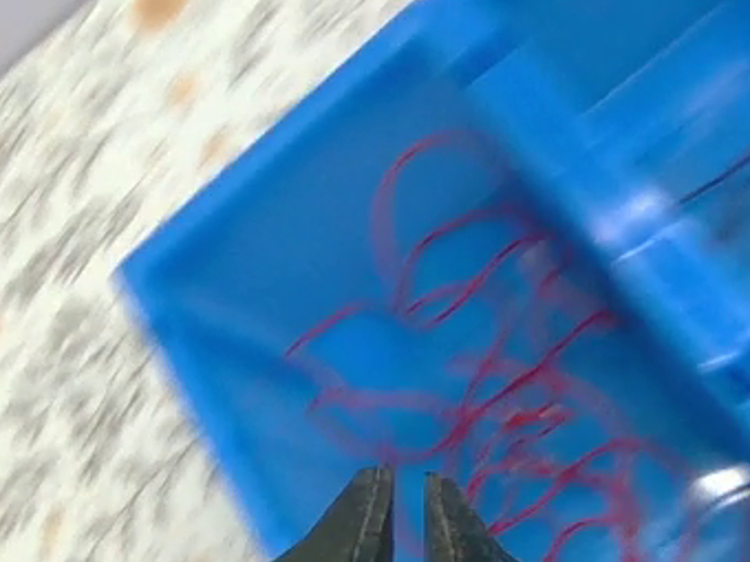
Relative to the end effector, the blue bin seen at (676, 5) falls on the right.
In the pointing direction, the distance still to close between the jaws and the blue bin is 26.3 centimeters.
